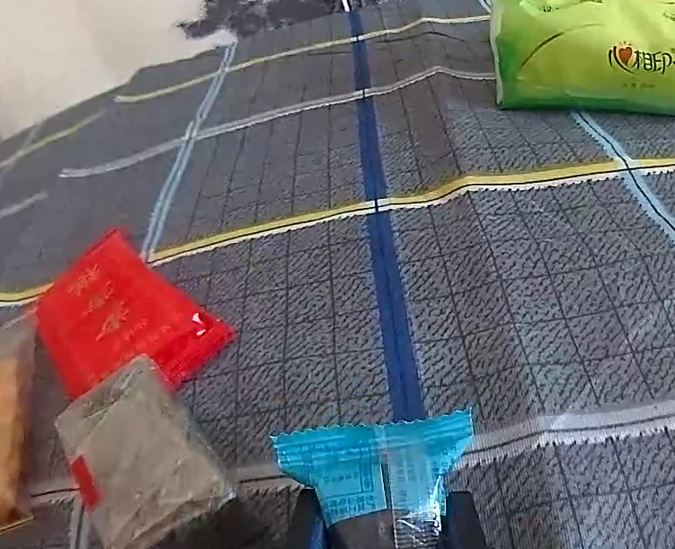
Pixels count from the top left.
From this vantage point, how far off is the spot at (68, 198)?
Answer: 310 millimetres
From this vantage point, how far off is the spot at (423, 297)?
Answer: 177 millimetres
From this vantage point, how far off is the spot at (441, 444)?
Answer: 114 millimetres
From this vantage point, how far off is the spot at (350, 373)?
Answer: 162 millimetres
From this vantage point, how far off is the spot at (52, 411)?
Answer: 184 millimetres
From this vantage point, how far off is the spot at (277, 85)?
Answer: 343 millimetres
